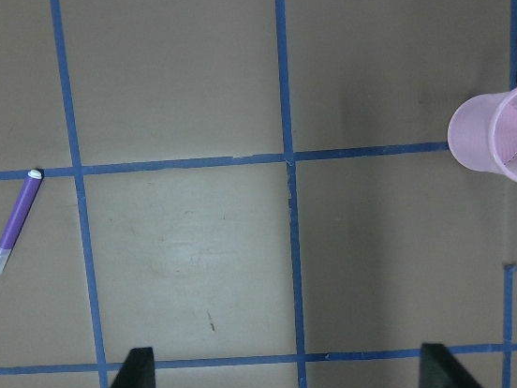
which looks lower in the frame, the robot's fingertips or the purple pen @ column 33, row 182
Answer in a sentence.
The robot's fingertips are lower in the frame.
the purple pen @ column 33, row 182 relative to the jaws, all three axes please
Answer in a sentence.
Your fingertips get to the purple pen if you move the hand 25.7 centimeters left, 3.9 centimeters up and 32.7 centimeters forward.
